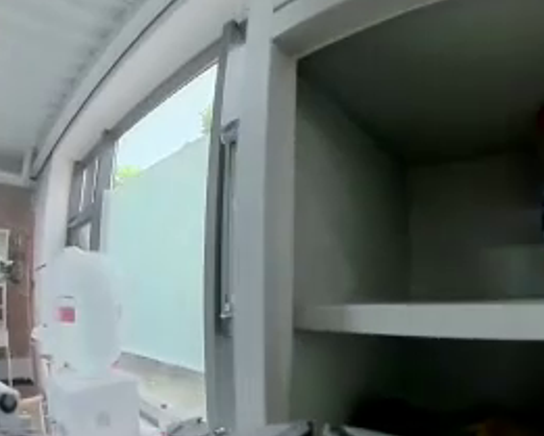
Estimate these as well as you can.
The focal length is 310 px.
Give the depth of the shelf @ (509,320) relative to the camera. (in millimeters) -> 149 mm.
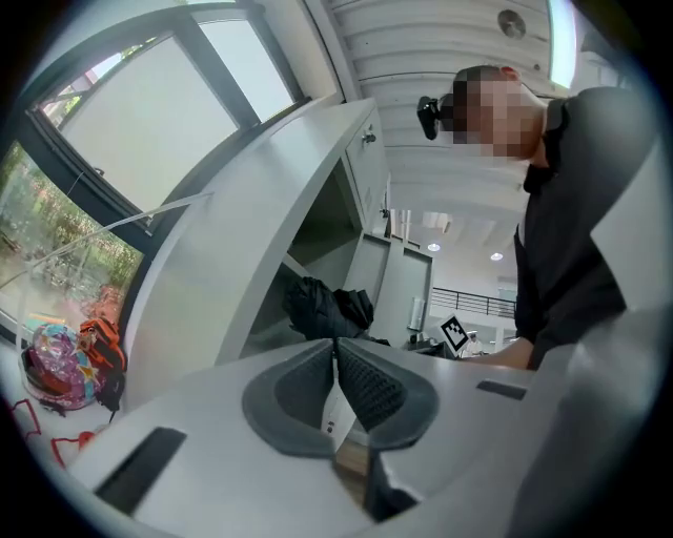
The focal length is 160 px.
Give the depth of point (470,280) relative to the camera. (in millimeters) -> 5069 mm.
